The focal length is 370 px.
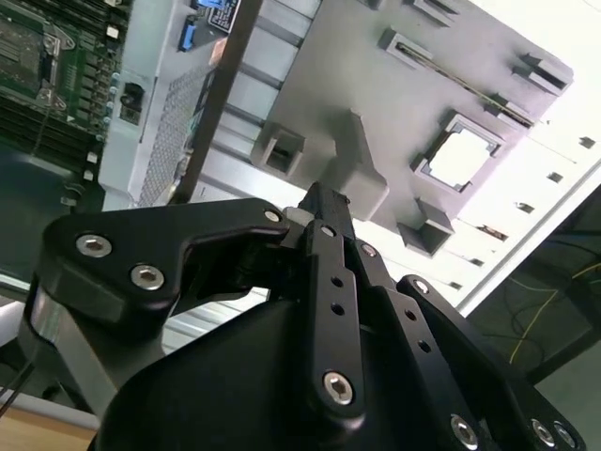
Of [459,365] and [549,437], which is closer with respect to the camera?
[549,437]

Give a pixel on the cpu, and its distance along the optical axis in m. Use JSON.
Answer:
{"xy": [467, 157], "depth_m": 0.338}

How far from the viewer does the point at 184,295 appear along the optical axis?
9.8 centimetres

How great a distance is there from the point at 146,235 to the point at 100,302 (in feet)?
0.062

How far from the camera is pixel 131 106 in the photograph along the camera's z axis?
7.05 inches

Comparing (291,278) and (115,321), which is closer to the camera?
(115,321)

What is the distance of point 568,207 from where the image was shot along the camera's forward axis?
38.3 cm

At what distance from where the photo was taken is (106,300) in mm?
65

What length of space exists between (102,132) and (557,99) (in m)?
0.412

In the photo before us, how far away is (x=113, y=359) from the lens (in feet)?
0.212

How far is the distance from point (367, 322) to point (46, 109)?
36.5 cm

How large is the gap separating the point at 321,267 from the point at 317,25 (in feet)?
0.886

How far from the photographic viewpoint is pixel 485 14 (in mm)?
292

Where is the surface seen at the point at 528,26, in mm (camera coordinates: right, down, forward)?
(185, -159, 297)

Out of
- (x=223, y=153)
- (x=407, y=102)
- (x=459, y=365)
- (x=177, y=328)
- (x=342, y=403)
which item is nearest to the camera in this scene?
(x=342, y=403)

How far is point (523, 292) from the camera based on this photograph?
1.487 m

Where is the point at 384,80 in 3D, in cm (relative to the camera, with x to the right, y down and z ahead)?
(7.4, -12.4, 32.1)

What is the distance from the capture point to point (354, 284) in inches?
3.80
